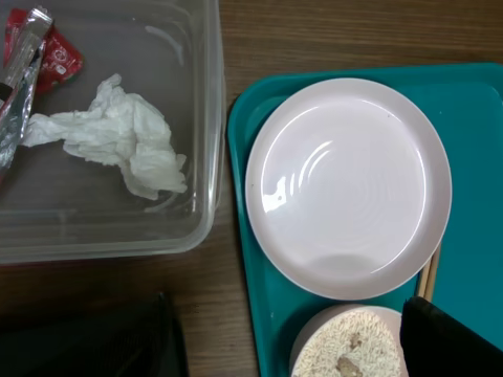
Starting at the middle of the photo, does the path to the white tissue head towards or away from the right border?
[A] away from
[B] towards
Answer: [A] away from
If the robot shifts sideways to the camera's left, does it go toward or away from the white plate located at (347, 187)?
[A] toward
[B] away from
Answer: [B] away from
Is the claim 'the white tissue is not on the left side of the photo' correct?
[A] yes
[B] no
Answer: [B] no
